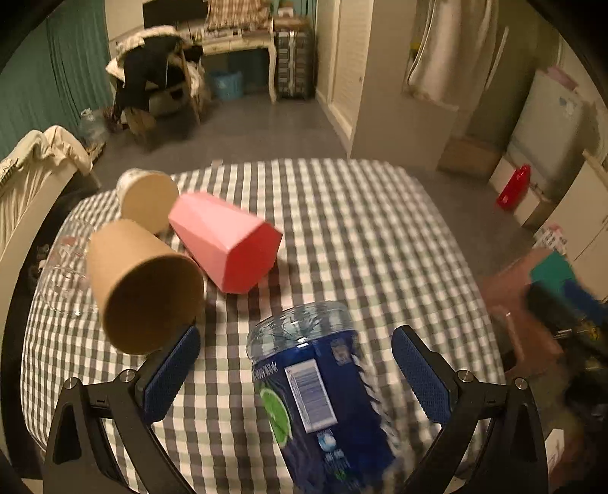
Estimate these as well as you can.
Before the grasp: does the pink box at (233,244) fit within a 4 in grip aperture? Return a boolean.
true
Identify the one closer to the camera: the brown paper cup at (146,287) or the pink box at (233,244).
pink box
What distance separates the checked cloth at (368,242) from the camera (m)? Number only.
0.235
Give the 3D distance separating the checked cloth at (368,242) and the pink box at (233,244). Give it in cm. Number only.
14.3
